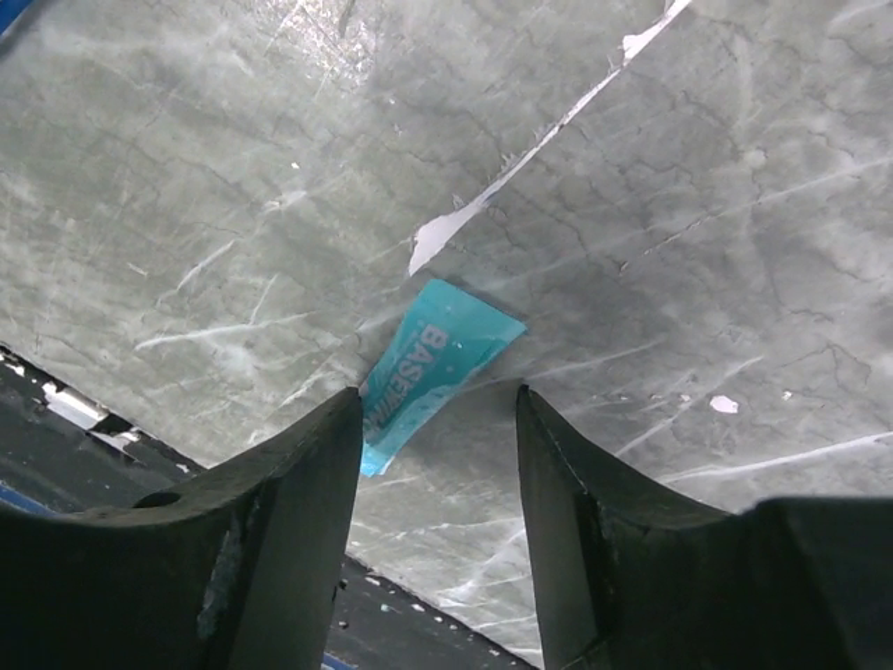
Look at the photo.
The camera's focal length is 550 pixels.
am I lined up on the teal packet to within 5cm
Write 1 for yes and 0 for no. 1
